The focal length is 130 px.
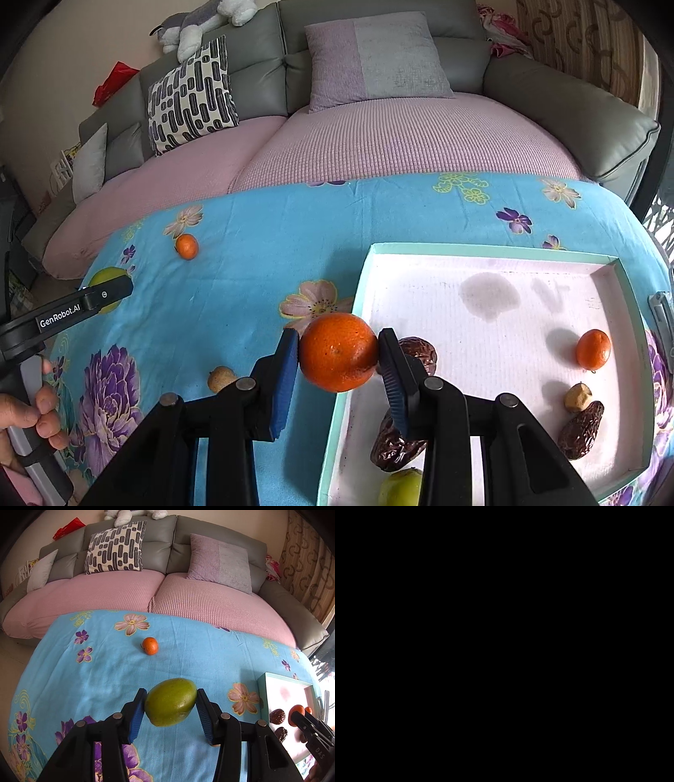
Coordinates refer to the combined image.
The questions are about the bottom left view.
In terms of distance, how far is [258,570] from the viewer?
64.1 centimetres

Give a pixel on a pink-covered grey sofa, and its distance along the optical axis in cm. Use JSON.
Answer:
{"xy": [188, 593], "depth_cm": 46.8}

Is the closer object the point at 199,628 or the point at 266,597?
the point at 199,628

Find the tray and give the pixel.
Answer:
(285, 681)

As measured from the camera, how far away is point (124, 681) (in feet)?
0.72

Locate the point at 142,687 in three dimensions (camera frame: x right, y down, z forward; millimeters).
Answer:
(-48, 52, 219)

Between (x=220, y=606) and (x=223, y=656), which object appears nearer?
(x=223, y=656)

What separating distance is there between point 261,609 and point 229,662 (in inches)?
18.26

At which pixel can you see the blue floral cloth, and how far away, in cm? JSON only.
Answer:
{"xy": [104, 673], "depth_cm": 22.2}

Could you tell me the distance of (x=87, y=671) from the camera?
0.22 metres

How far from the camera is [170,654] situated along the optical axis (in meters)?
0.27

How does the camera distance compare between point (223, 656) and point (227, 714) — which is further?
point (223, 656)

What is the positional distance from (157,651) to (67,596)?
0.54 meters

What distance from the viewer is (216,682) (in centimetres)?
24.2

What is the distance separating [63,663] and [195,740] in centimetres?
30.6

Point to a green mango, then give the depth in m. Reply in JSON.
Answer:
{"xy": [171, 701], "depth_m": 0.095}

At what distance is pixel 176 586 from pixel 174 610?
0.628 ft

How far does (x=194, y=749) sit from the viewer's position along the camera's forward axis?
161mm

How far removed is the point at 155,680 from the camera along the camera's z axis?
23.0 cm

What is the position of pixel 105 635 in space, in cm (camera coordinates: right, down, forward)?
(-15.3, -5.3, 27.6)

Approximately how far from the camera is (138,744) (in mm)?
157
